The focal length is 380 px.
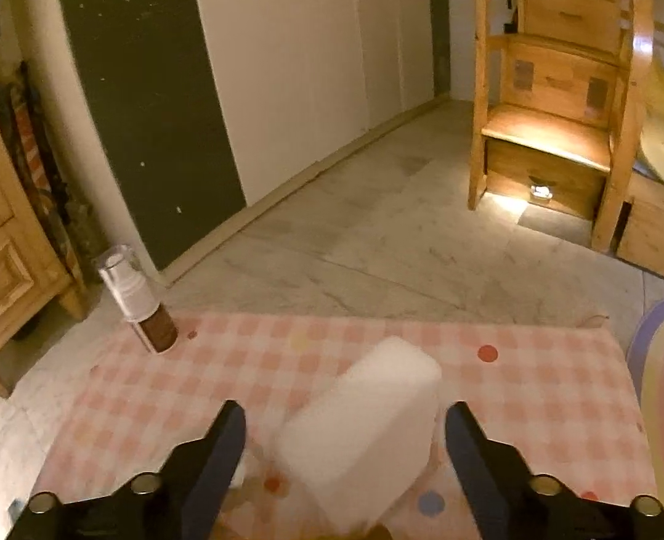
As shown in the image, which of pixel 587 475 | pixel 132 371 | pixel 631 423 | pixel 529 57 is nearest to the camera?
pixel 587 475

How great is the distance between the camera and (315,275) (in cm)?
102.9

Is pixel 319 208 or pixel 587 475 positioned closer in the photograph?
pixel 587 475

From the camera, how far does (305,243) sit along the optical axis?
1151 mm

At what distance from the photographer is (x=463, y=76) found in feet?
7.14

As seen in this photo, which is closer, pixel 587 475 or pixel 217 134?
pixel 587 475

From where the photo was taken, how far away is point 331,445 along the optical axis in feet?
0.39

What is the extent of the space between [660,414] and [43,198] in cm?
177.4

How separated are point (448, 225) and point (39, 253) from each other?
1.22m

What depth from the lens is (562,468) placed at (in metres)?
0.18

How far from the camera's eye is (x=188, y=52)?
86.1 centimetres

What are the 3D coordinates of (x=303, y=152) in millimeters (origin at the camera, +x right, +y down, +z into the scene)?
(-108, -443, 1386)

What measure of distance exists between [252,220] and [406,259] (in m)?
0.56

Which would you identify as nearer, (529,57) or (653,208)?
(653,208)

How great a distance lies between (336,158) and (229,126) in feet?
1.92

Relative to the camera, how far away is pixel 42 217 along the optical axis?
94.6 cm

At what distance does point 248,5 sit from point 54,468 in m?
1.21

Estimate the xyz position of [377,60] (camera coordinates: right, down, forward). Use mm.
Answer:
(200, -976, 1560)

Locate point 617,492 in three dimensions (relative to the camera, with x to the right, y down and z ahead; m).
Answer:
(0.177, 0.131, 0.154)

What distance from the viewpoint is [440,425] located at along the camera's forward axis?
21.7 cm

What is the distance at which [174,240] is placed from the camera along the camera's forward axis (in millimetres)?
1049

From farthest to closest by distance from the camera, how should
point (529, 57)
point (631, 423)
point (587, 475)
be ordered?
point (529, 57)
point (631, 423)
point (587, 475)

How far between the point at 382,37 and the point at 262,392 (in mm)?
1761
